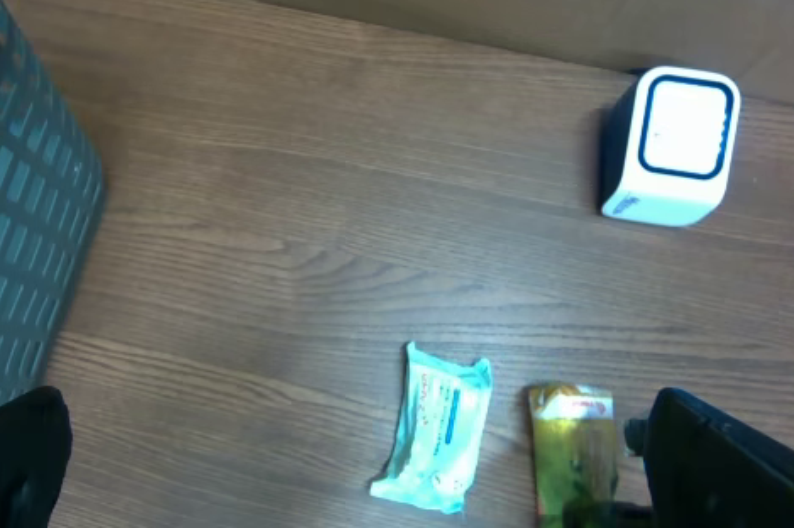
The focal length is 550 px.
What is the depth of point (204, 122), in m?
0.552
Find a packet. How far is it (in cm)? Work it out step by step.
Pixel: (425, 479)
Edges: (401, 420), (480, 440)
Apparent size = sqrt((480 - 401)^2 + (440 - 420)^2) = 81 px
Actual size ≈ 6.5 cm
Depth = focal length * actual size / apparent size = 550 * 6.5 / 81 = 44.1 cm
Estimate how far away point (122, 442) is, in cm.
46.3
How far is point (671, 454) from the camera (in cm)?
8.0
